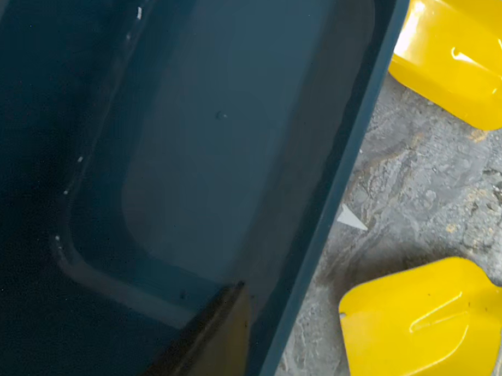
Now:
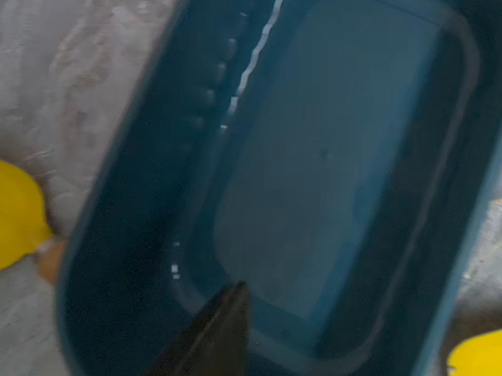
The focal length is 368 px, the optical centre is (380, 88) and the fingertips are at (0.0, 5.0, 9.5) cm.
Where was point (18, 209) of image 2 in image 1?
out of view
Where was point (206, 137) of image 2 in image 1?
[87, 102]
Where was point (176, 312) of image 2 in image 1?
[58, 283]
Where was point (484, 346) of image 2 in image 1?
[374, 291]
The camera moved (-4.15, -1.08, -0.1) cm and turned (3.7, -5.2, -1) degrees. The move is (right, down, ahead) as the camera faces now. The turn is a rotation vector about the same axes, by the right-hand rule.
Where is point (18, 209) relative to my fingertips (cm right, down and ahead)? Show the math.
Same point in image 1: out of view, so can't triangulate
Estimated depth ≈ 22.4 cm
Right of the camera ≈ -22.1 cm
Down from the camera ≈ 6.9 cm
Offset = (right, down, depth) − fingertips = (-22.1, 6.9, 22.4) − (0.0, 5.0, 9.5) = (-22.1, 1.9, 12.9) cm
Between the fingers? no
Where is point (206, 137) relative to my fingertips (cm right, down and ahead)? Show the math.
Same point in image 1: (87, 102)
Lens distortion: small
Corrected for the turn = (87, 102) rotated by (-3.7, 5.2, 1) degrees = (137, 120)
Disparity in x = 137 − 206 = -69 px
Pixels from centre = 137 − 380 = -243 px
Depth = (focal length × move right − pixels from centre × move ahead) / disparity = (368 × (-4.15) − (-243) × (-0.1)) / (-69) = (-1527.2 − 24.3) / (-69) = -1551.5 / (-69) = 22.5 cm
Right of the camera ≈ -10.6 cm
Down from the camera ≈ 2.8 cm
Offset = (right, down, depth) − fingertips = (-10.6, 2.8, 22.5) − (0.0, 5.0, 9.5) = (-10.6, -2.2, 13.0) cm
Between the fingers? no
